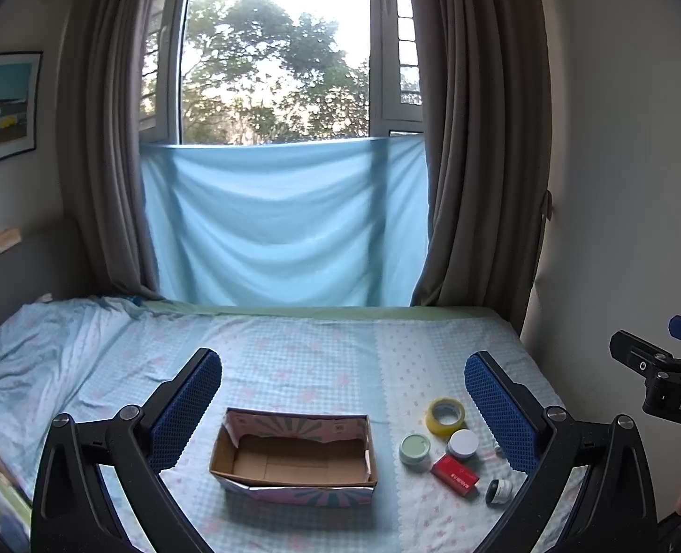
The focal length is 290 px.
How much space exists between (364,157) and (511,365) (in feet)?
3.011

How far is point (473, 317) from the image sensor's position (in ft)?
3.253

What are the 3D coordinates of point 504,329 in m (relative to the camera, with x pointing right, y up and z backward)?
(0.603, -0.199, -0.929)

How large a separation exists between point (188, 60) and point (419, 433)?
1.632 m

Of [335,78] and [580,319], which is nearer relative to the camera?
[580,319]

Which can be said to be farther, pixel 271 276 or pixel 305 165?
pixel 271 276

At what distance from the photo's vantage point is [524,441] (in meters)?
0.066

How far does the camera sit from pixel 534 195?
2.805 feet

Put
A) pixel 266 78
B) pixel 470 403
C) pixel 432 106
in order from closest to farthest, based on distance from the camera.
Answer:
pixel 470 403, pixel 432 106, pixel 266 78

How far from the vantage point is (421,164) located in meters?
1.067

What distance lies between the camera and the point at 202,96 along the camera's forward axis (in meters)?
0.982

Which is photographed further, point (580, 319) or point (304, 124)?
point (304, 124)

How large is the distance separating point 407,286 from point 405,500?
3.145 ft

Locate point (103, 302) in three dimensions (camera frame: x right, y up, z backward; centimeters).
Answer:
(-102.7, -11.9, -93.5)

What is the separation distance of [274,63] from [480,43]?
805 mm

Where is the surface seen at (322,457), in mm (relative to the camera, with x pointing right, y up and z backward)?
(-42, -406, -555)

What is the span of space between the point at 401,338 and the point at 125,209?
1.210 meters

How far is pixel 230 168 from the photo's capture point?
1.083m

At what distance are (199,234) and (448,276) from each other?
3.555 ft

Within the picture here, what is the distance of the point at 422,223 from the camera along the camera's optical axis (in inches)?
46.19

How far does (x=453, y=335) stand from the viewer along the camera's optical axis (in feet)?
3.010

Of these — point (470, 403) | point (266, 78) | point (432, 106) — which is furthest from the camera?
point (266, 78)

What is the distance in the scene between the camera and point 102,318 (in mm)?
839
